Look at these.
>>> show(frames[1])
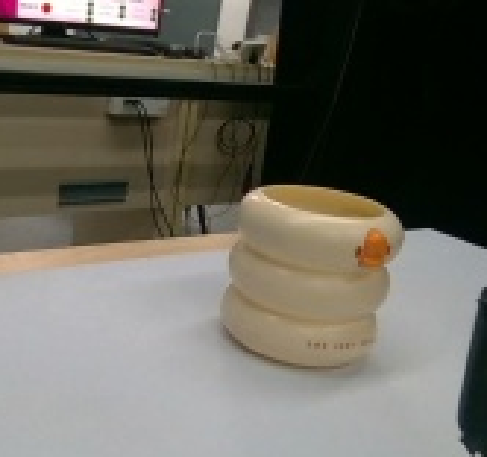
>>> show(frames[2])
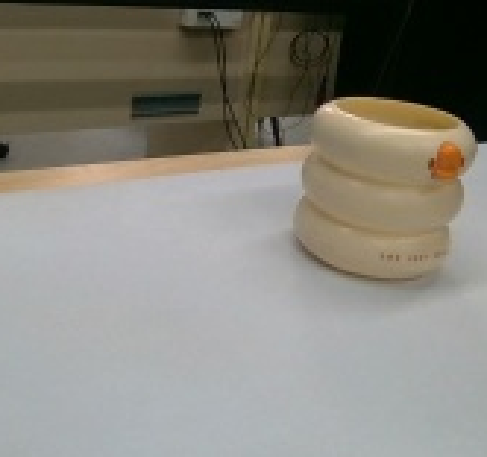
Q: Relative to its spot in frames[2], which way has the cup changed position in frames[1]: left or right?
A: Left
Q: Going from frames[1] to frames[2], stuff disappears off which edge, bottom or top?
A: Top
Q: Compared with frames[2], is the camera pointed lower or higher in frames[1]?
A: Higher
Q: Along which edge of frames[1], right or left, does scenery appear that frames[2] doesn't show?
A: Right
